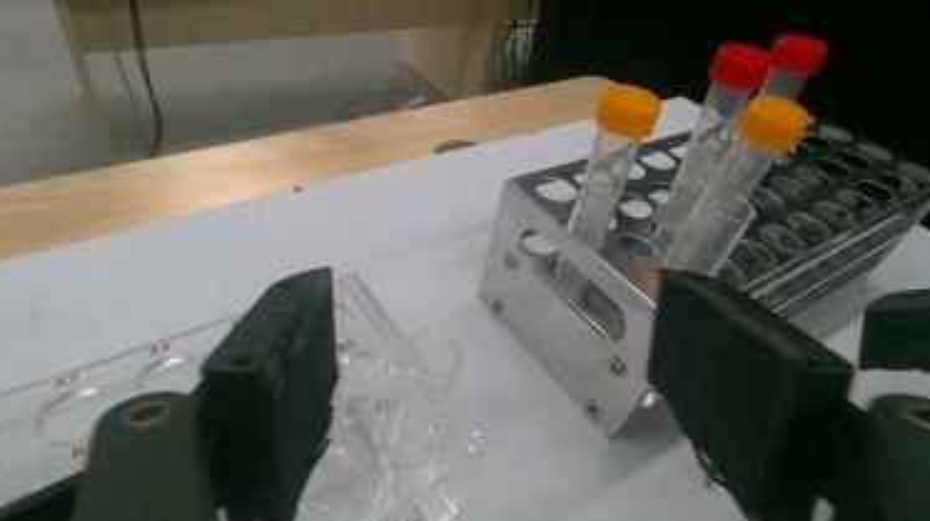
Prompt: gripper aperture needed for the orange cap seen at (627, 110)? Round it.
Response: 2 cm

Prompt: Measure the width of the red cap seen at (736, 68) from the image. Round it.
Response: 2 cm

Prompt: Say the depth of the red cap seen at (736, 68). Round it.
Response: 21 cm

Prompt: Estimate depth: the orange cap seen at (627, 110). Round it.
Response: 19 cm

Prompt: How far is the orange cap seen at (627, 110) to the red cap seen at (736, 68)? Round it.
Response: 7 cm

